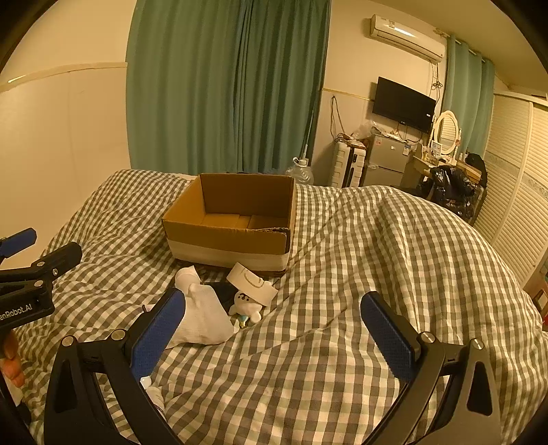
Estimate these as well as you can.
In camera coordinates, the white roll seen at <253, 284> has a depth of 11.0 inches.
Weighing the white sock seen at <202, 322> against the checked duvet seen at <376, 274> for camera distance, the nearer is the white sock.
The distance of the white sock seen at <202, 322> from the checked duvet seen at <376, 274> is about 9.7 inches.
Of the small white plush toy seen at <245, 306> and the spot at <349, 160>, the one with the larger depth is the spot at <349, 160>.
